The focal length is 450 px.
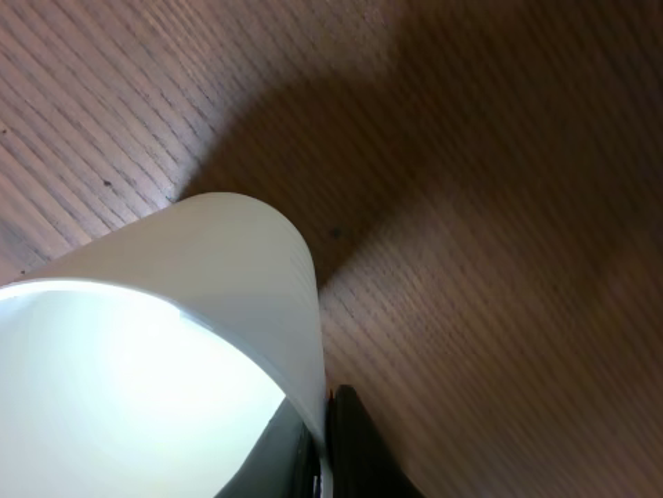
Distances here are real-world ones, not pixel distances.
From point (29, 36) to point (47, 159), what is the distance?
3.7 cm

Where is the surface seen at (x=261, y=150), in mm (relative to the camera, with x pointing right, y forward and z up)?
(-22, 139, 31)

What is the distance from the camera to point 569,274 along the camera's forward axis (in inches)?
5.89

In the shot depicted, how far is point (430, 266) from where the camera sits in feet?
0.495

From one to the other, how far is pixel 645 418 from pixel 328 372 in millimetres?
120

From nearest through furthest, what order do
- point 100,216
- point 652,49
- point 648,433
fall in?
point 652,49 < point 100,216 < point 648,433

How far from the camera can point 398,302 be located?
15.7 cm

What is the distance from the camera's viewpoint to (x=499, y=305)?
155 mm

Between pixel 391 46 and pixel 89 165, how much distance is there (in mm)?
102

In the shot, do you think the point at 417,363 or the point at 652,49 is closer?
the point at 652,49

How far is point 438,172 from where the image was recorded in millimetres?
139

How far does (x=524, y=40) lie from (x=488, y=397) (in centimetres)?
12.2

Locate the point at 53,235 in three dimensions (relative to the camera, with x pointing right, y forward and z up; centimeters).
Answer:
(-9.8, 15.4, 0.5)

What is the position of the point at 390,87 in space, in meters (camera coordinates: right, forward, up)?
(0.017, 0.131, 0.047)

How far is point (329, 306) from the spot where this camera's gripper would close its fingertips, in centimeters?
6.5

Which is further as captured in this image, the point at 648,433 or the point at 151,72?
the point at 648,433

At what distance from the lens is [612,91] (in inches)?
5.05

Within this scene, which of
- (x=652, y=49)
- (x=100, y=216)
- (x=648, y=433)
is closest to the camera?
(x=652, y=49)

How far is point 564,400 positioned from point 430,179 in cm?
10.0

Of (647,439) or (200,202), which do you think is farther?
(647,439)

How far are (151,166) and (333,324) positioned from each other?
8.1cm

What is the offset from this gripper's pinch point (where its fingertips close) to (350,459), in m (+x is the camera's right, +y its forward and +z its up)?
(0.007, -0.032, 0.004)

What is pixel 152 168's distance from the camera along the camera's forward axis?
0.469 feet

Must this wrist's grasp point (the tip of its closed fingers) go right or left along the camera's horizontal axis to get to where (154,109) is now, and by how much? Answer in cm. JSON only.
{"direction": "left", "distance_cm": 5.0}

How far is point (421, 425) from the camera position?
176 mm

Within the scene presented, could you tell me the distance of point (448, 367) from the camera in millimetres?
166

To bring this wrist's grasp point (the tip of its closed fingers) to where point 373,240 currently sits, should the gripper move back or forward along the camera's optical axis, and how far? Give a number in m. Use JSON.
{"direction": "forward", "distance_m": 0.053}
